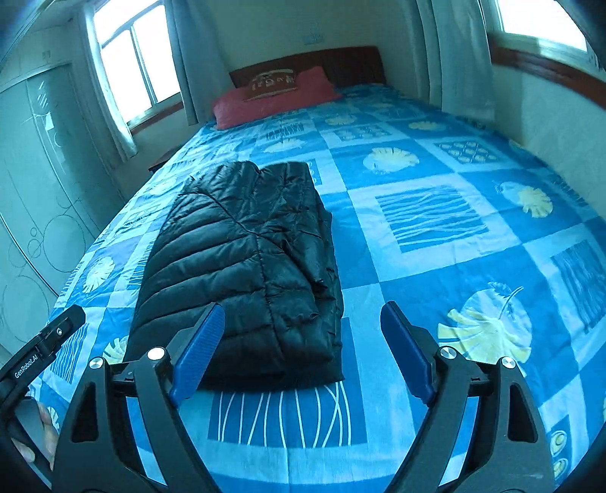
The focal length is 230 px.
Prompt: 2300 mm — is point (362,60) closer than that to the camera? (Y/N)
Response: Y

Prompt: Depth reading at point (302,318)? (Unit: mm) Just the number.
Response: 167

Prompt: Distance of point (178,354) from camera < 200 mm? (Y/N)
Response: Y

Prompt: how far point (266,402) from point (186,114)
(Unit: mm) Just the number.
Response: 1982

